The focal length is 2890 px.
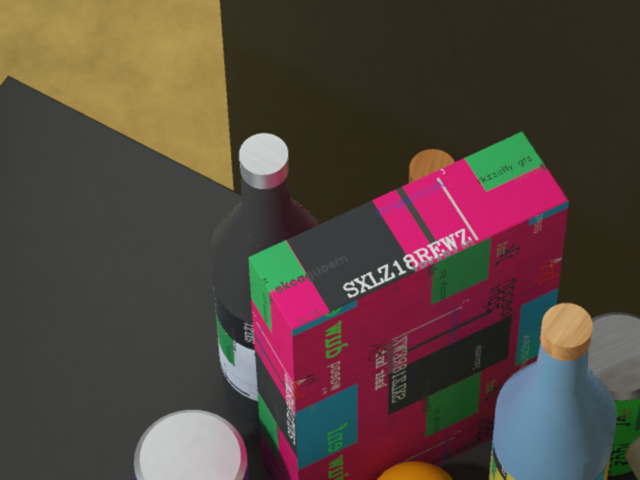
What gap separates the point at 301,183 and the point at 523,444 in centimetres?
95.7

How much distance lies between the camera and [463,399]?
76.20 inches

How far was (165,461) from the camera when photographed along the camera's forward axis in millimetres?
1886

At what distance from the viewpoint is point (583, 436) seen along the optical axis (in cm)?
178.6

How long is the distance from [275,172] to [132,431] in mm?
320

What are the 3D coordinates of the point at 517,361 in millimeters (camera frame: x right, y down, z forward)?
(132, 81, 1929)

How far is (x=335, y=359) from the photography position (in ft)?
5.88

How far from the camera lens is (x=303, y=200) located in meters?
2.75

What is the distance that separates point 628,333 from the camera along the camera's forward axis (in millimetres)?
1916

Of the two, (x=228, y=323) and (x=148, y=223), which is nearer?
(x=228, y=323)

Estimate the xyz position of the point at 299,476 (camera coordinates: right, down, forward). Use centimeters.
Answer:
(-1.4, 15.6, 190.5)

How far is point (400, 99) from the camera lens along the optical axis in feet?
8.20

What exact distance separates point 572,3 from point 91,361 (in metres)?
0.49

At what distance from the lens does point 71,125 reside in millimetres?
2149

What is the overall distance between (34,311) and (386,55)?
510 millimetres

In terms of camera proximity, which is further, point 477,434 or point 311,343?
point 477,434

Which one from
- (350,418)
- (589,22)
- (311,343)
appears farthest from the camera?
(589,22)
